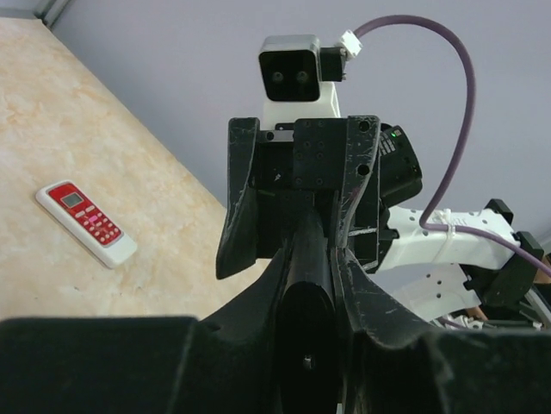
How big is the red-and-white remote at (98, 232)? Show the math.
Real size ≈ 13.2 cm
Edge pixels: (50, 185), (125, 259)
Size in pixels = √((125 - 50)² + (259 - 185)²) = 105 px
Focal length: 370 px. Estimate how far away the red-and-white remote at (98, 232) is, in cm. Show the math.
Depth = focal length × real size / size in pixels = 370 × 13.2 / 105 = 46.5 cm
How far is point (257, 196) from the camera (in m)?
0.265
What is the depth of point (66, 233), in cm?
46.9
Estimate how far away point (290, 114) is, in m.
0.286
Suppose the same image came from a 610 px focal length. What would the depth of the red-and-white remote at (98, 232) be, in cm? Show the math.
Depth = focal length × real size / size in pixels = 610 × 13.2 / 105 = 76.7 cm
